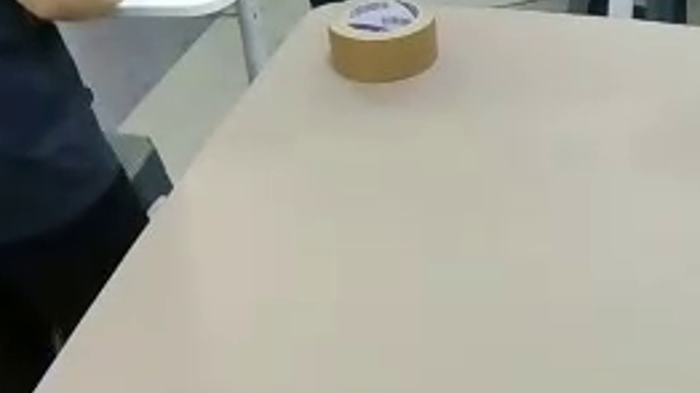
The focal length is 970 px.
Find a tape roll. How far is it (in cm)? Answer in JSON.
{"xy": [386, 41], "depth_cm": 89.2}
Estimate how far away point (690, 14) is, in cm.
286.7
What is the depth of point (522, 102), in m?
0.892
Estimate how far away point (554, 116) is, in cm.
86.9
